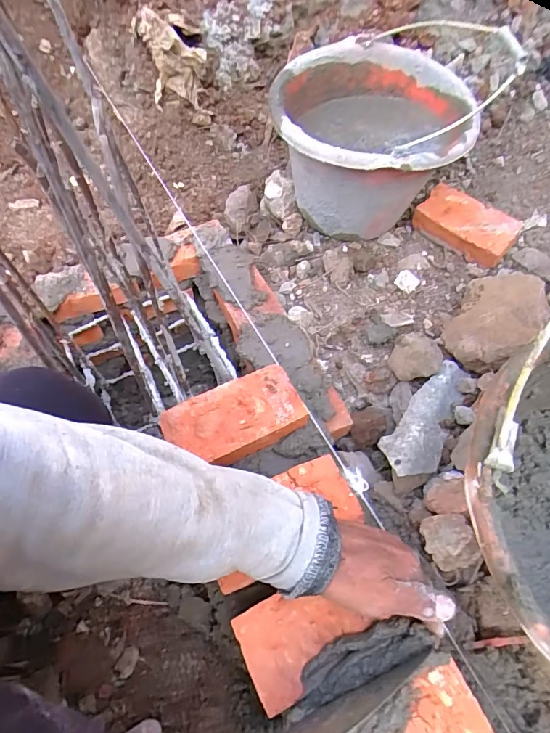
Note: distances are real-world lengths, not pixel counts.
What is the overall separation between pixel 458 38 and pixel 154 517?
3.524 feet

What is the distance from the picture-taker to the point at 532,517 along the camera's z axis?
0.429 meters

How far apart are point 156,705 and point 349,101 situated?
2.814 ft

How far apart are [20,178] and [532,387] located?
37.79 inches

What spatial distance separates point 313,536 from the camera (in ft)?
1.053

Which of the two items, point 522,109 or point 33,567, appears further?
point 522,109

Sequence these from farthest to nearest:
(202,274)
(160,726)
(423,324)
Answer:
(202,274)
(423,324)
(160,726)

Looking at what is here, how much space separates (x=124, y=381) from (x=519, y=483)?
641mm

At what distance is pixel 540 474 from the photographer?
0.424 meters

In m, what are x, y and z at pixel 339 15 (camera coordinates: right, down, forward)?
(0.140, -0.755, 0.928)

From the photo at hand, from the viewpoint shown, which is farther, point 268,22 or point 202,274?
point 268,22

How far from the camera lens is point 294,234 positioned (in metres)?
0.785

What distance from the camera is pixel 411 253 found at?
72.4 centimetres

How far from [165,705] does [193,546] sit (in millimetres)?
300

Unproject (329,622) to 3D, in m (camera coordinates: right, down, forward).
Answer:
(0.048, 0.226, 0.381)

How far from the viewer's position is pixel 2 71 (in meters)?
0.217

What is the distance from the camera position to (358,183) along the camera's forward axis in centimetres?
60.5

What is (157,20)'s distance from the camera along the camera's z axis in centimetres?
75.9

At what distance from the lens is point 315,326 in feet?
2.179

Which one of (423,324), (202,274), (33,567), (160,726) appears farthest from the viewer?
(202,274)

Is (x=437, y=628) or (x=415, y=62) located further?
(x=415, y=62)

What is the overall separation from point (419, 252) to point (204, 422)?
47.2 cm

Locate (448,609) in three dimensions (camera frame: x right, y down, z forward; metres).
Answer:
(0.130, 0.183, 0.324)
